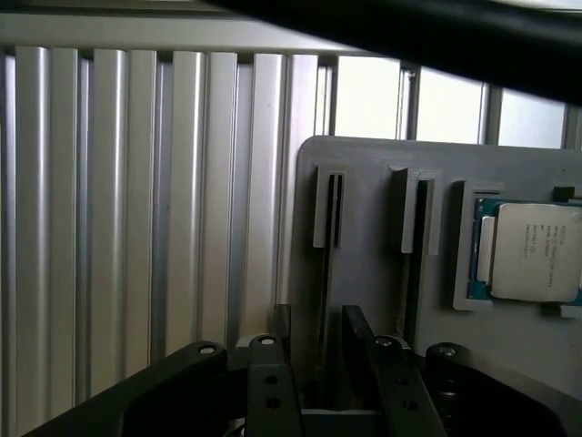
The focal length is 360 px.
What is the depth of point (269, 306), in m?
0.178
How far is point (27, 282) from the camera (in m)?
0.182
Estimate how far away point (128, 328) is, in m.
0.181
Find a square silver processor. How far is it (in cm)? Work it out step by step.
Pixel: (538, 236)
Edges: (533, 300), (542, 204)
Span in pixels = √((542 − 533)² + (300 − 204)²) = 96 px
Actual span ≈ 4.2 cm
Depth = focal length × actual span / span in pixels = 360 × 4.2 / 96 = 15.8 cm
